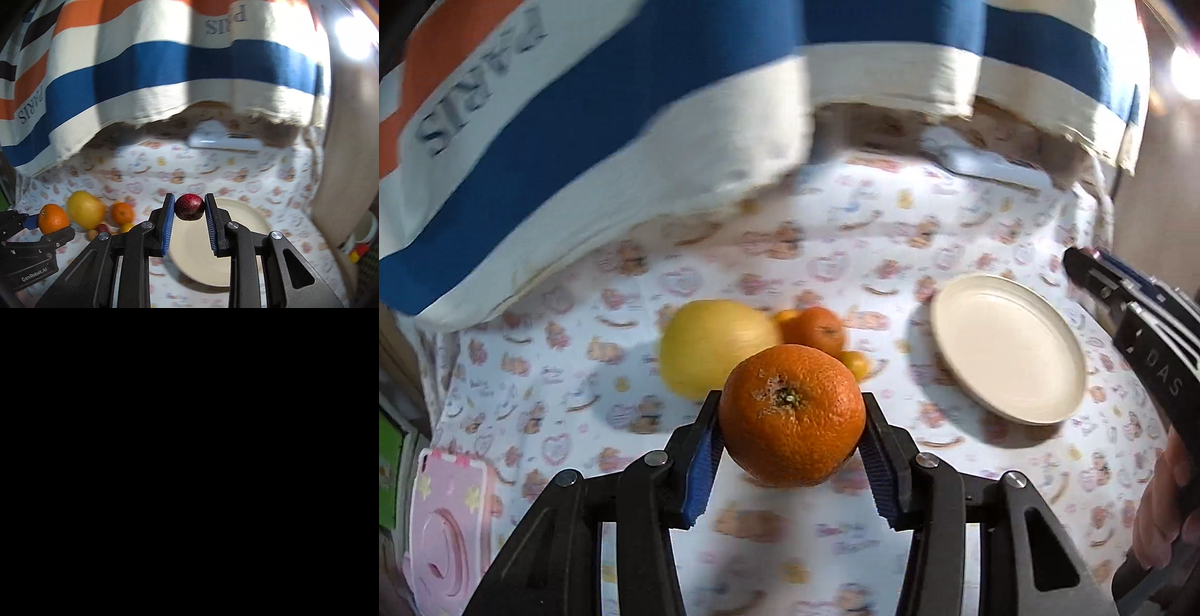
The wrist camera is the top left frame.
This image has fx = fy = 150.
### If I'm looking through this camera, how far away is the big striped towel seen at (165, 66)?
15.9cm.

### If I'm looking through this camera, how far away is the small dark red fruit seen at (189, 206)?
11.1cm.

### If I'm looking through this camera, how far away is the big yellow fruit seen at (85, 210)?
20.3cm.

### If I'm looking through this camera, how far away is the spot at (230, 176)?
29.1cm.

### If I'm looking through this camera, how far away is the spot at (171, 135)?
31.3cm.

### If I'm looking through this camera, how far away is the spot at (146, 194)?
30.4cm.

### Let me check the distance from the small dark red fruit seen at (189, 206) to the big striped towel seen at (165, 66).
16.8cm.

